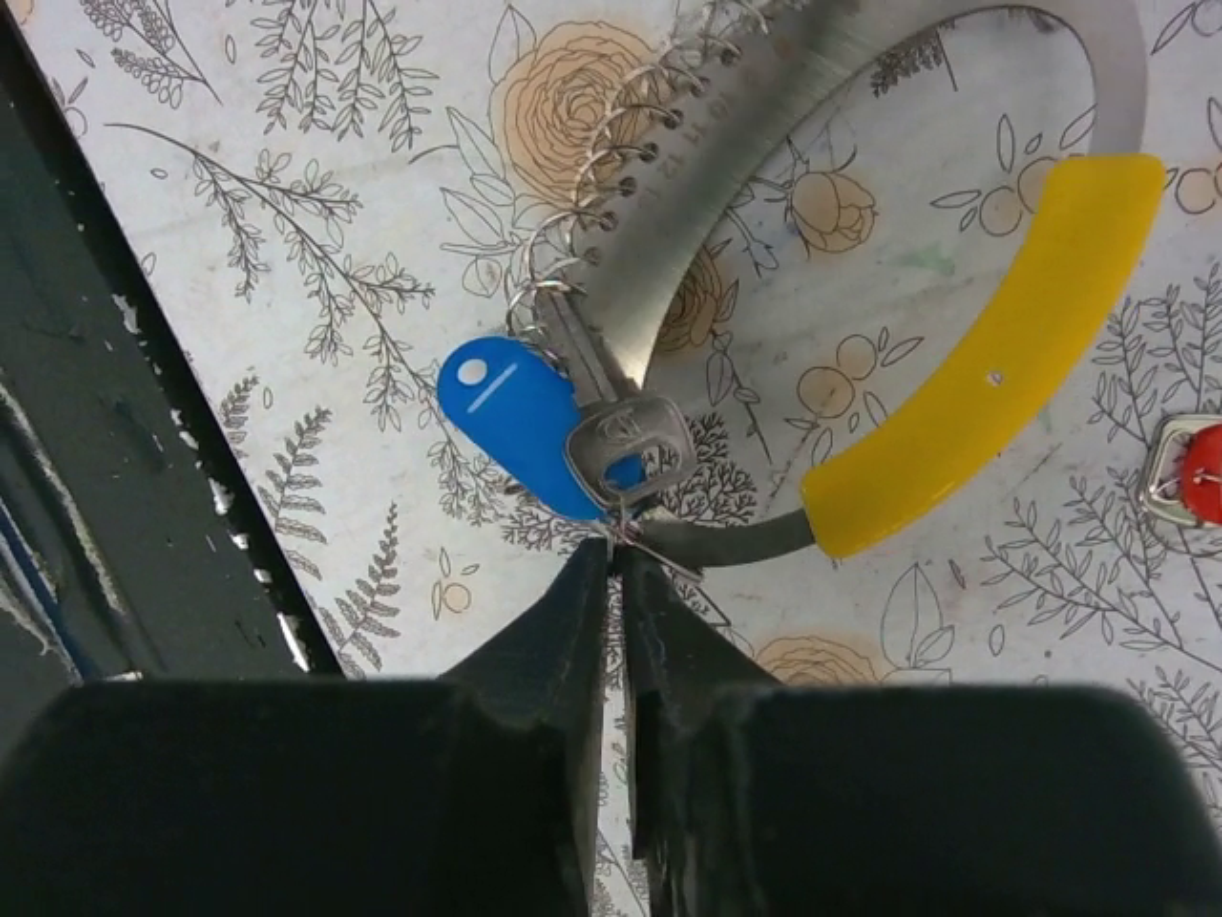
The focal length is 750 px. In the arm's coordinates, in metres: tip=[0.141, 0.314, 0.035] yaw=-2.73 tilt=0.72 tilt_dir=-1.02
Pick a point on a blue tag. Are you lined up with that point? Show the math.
Blue tag: pixel (503, 396)
Going straight down, the gripper lands at: (614, 560)
Gap right in the image ≈ -0.022 m
Gap up in the image ≈ 0.032 m
Image right, in the arm's axes = (cos(yaw), sin(yaw)) = (cos(-2.73), sin(-2.73)) = (-0.916, -0.400)
Image up, in the arm's axes = (-sin(yaw), cos(yaw)) = (0.400, -0.916)
Move = gap right × image right + gap up × image up = -0.022 × (-0.916, -0.400) + 0.032 × (0.400, -0.916) = (0.033, -0.021) m
Target = tip + move = (0.141, 0.314) + (0.033, -0.021) = (0.174, 0.293) m
Distance to move = √(0.033² + (-0.021)²) = 0.039 m
Lined up (within 0.02 m)? 0.039 ≥ 0.02, so no
